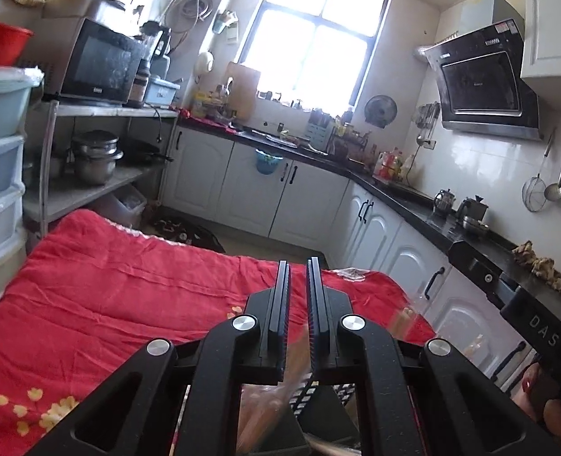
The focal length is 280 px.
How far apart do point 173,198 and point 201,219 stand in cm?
25.4

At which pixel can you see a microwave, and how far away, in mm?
[99,63], 656 mm

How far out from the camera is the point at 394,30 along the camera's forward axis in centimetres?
192.3

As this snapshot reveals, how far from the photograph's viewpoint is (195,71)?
71.61 inches

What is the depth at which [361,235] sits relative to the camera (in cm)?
145.3

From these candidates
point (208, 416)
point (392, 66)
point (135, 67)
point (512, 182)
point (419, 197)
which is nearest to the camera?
point (208, 416)

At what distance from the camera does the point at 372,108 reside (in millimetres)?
2136

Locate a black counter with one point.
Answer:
(452, 228)

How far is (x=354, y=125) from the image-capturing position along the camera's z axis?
2.196 metres

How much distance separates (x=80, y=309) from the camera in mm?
294

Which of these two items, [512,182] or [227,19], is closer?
[512,182]

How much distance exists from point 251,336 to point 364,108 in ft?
8.035

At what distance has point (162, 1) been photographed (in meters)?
1.227

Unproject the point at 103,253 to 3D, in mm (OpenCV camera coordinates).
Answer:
(-320, 52, 424)

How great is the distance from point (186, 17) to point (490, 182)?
2270 millimetres

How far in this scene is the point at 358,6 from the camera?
6.305 ft

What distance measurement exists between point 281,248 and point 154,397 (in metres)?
1.981

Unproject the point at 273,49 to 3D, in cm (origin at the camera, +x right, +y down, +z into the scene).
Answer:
(-7.8, -155.2, 206.1)

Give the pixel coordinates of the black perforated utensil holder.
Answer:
(277, 444)

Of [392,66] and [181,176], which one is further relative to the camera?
[392,66]
